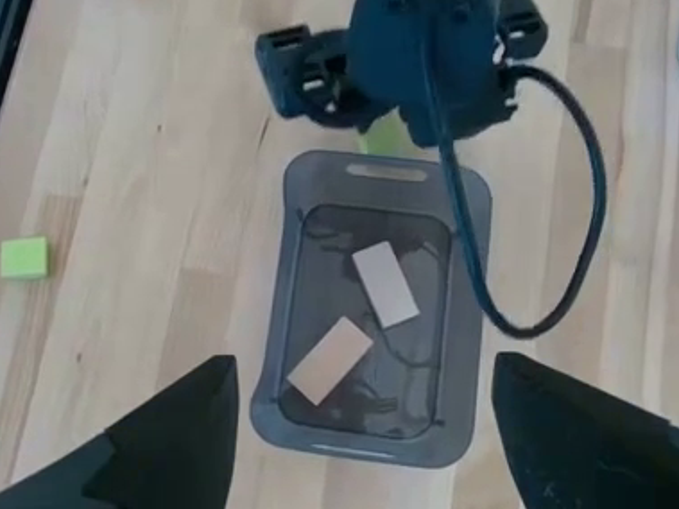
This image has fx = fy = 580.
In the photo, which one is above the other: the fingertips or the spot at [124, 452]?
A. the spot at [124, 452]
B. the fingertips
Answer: B. the fingertips
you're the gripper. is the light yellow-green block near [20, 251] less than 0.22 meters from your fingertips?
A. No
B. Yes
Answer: A. No
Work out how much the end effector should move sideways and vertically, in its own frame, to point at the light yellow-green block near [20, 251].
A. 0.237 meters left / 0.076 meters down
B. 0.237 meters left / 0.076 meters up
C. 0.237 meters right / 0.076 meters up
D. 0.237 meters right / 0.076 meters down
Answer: A. 0.237 meters left / 0.076 meters down
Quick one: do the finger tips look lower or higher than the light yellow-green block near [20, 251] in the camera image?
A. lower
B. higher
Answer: A. lower
